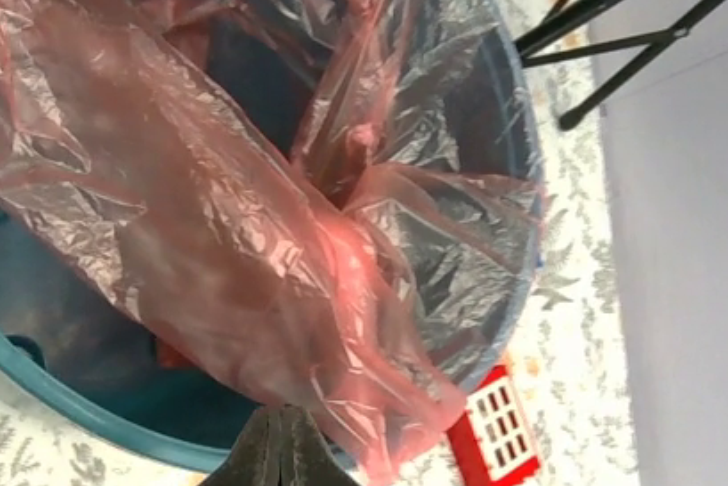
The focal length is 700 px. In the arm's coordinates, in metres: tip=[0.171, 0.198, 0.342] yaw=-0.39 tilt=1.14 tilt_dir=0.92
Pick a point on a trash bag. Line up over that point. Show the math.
Trash bag: pixel (326, 262)
Spot straight below the gripper: (180, 435)
Offset right in the image ≈ 0.038 m
Offset up in the image ≈ 0.053 m
Image right, in the arm's axes = (cos(yaw), sin(yaw)) = (cos(-0.39), sin(-0.39)) = (0.925, -0.380)
Image up, in the arm's axes = (-sin(yaw), cos(yaw)) = (0.380, 0.925)
Move = offset right · image right + offset up · image up = 0.038 · (0.925, -0.380) + 0.053 · (0.380, 0.925) = (0.055, 0.035) m
Goal = tip + move = (0.171, 0.198) + (0.055, 0.035) = (0.226, 0.233) m
Distance to move = √(0.055² + 0.035²) = 0.065 m
Already lined up (within 0.02 m)? 0.065 ≥ 0.02, so no
